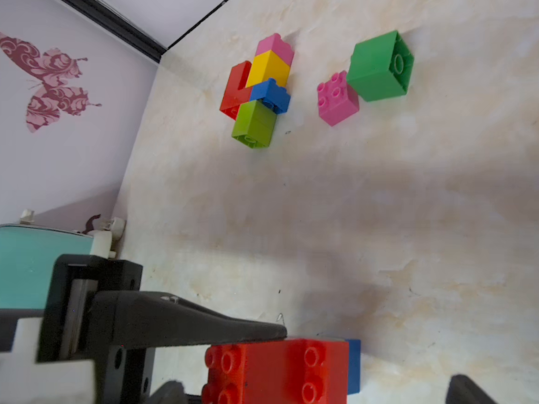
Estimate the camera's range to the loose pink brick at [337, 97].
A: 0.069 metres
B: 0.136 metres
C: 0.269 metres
C
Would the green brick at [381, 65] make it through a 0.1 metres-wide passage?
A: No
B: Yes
B
